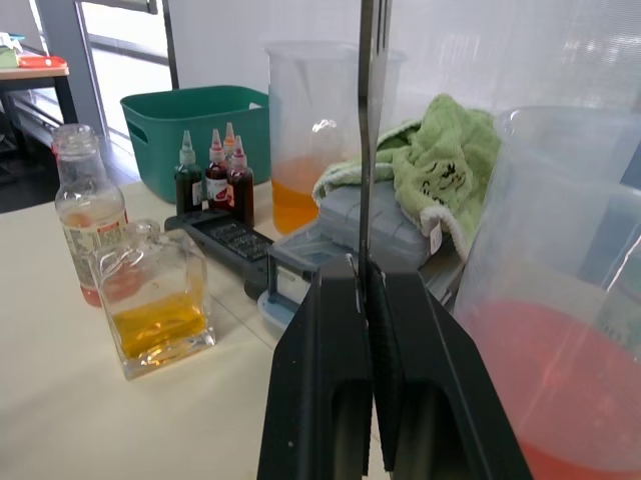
I'd like the distance from the camera to pixel (88, 389).
Answer: 35.3 cm.
How far back from the lens is pixel (439, 243)?
Answer: 34.6 cm.
Give me the range from the camera to pixel (135, 324).
Answer: 34.4 cm.
Is it the case that pixel (453, 196) lies farther from the camera than pixel (239, 279)? (yes/no)
Answer: No.
Where along the depth axis is pixel (95, 205), counting from the camera?
Answer: 38.7 cm.
Camera distance of pixel (443, 232)?
Answer: 34.9 cm.
